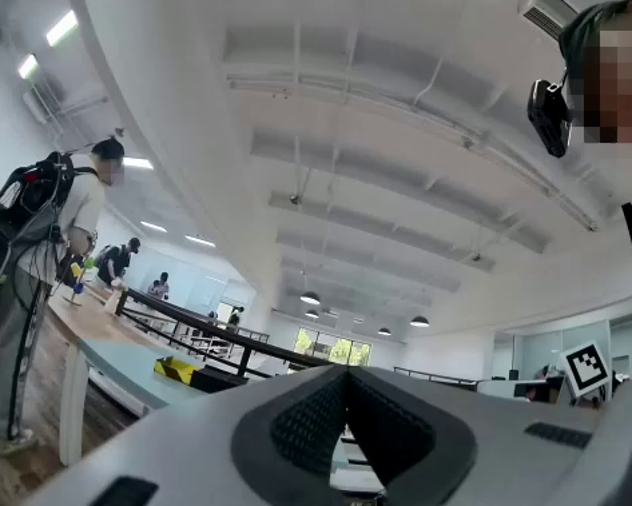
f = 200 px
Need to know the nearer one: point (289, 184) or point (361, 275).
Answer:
point (289, 184)
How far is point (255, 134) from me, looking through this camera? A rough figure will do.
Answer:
10 feet
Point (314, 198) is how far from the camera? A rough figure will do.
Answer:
13 feet
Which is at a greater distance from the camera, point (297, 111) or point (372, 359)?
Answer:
point (372, 359)
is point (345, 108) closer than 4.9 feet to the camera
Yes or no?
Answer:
no
